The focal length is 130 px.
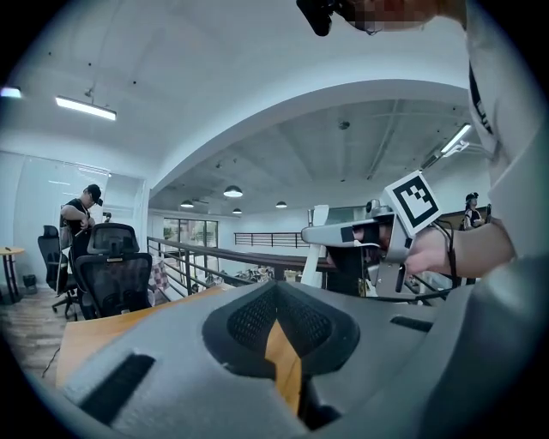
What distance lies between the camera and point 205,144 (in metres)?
1.296

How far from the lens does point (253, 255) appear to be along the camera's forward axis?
3.086ft

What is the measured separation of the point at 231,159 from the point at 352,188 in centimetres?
544.6

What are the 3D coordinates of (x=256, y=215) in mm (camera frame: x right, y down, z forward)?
(-1104, -168, 7415)

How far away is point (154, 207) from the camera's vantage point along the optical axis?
4.100 metres

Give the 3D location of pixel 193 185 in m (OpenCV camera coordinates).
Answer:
(-3.844, -1.553, 5.411)

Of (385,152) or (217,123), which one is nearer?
(217,123)

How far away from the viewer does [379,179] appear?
5.062 metres

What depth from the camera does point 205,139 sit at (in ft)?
4.267

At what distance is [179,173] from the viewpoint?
6.234ft

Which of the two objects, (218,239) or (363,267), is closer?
(363,267)

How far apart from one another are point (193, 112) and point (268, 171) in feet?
11.744

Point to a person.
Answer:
(85, 214)

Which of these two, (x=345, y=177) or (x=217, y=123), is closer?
(x=217, y=123)

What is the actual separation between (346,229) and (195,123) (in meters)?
2.454

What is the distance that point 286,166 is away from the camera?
4787 mm

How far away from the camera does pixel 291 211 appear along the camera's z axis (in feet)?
21.851

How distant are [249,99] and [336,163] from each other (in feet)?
14.296
